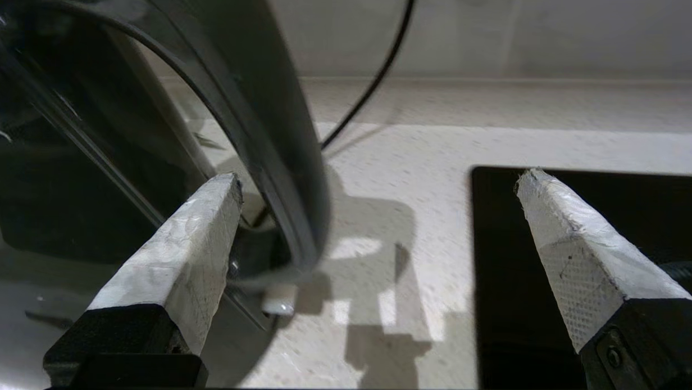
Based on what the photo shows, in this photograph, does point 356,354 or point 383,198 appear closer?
point 356,354

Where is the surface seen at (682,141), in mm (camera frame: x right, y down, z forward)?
(286, -45, 305)

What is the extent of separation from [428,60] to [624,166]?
0.185m

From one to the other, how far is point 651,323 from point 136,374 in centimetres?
9.4

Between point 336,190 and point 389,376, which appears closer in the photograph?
point 389,376

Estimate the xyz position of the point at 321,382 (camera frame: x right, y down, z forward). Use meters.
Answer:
(-0.015, 0.116, 0.223)

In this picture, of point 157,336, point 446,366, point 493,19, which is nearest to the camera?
point 157,336

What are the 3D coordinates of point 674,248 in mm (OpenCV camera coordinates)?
(228, 37, 247)

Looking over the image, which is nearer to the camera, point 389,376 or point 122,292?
point 122,292

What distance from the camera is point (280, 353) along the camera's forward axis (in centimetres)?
23.7

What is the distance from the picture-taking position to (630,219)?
10.43 inches

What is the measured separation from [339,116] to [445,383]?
0.810ft

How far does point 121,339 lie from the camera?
0.067m

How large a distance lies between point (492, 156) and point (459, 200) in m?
0.058

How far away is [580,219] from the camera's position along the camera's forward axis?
92 mm

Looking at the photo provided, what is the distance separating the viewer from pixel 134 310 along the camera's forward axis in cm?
7.3

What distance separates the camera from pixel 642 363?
0.068 meters

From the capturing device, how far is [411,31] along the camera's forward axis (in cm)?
30.2

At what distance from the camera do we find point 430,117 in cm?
34.8

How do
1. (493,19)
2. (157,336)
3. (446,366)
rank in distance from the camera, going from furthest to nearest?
(493,19), (446,366), (157,336)

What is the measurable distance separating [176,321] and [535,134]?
336 millimetres

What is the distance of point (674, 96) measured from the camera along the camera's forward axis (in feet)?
1.005

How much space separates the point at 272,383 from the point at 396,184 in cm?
18.0
